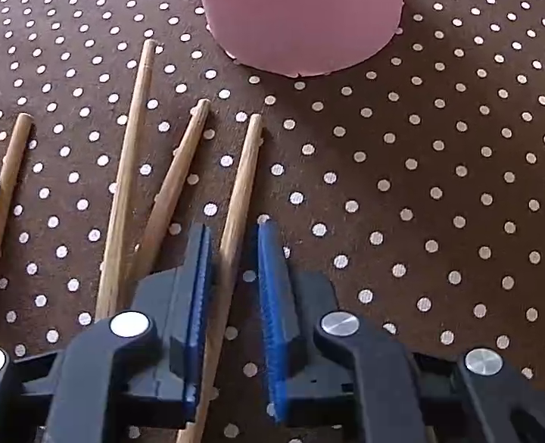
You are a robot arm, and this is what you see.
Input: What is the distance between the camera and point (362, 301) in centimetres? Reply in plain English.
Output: From the viewpoint of this photo, point (362, 301) is 12.5cm away.
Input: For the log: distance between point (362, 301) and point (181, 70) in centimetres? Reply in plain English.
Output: From point (362, 301) to point (181, 70) it is 10.4cm.
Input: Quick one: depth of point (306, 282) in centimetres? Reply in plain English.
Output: The scene depth at point (306, 282) is 10.0cm.
